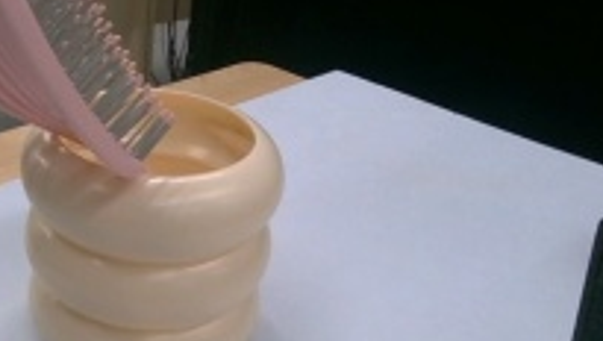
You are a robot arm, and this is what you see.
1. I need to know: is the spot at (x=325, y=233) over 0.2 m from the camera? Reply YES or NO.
YES
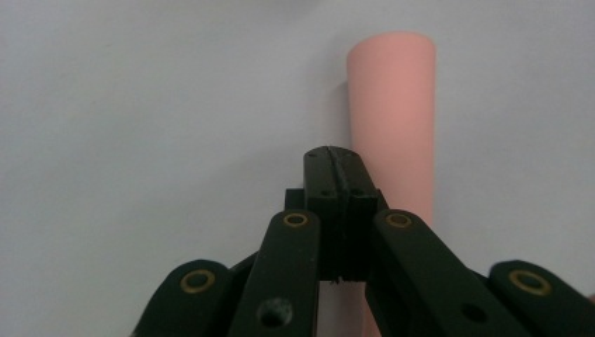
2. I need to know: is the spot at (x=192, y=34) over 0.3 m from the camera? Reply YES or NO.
NO
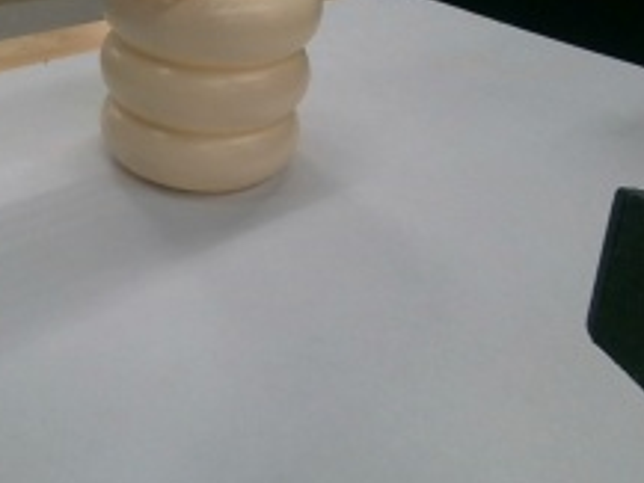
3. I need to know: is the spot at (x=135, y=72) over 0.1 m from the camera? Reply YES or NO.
YES
